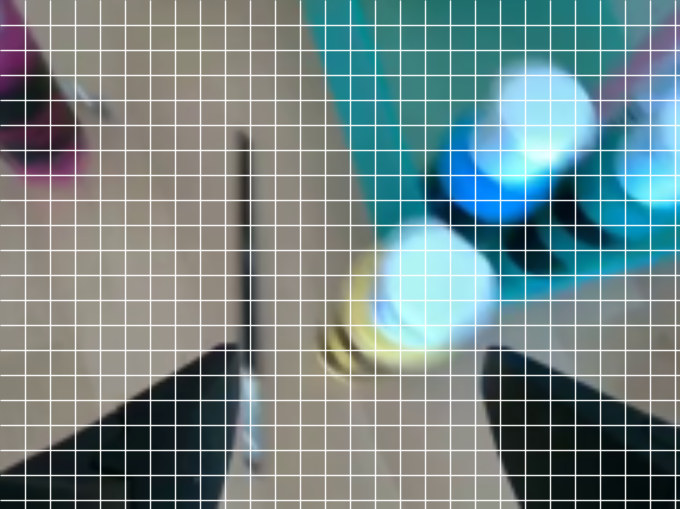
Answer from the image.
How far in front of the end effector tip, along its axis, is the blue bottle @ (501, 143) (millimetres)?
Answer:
48 mm
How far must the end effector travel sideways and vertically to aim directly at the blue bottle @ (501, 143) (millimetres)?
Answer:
right: 38 mm; up: 40 mm
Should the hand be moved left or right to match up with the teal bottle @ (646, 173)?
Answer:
right
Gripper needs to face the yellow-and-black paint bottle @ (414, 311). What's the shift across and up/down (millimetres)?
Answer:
right: 11 mm; up: 7 mm
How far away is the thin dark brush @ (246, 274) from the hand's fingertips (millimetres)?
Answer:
115 mm
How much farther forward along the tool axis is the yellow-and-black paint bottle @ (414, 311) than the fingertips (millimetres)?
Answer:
13 mm
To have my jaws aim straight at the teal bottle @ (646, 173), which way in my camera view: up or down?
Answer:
up
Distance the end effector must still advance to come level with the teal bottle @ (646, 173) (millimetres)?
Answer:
55 mm
